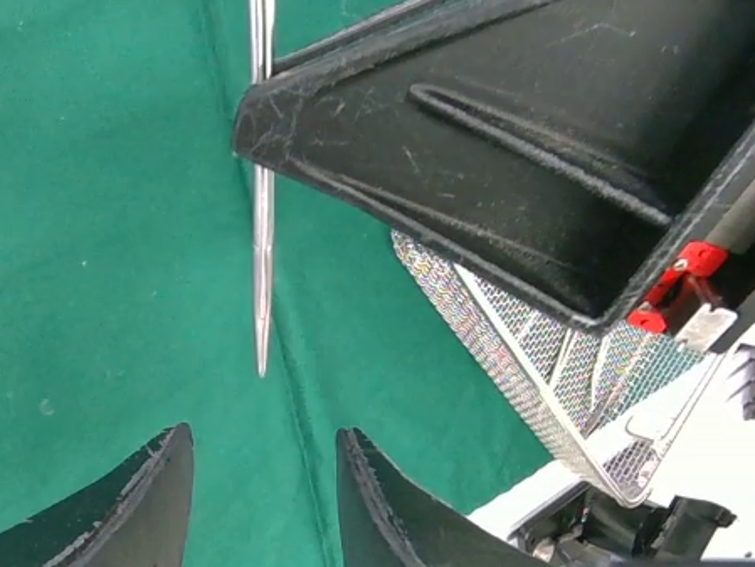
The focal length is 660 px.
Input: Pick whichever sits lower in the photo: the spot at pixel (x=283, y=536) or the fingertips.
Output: The spot at pixel (x=283, y=536).
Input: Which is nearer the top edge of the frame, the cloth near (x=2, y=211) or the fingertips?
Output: The cloth near (x=2, y=211).
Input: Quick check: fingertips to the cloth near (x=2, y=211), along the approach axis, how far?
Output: Approximately 0.162 metres.
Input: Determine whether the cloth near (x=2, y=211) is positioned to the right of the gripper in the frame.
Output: no
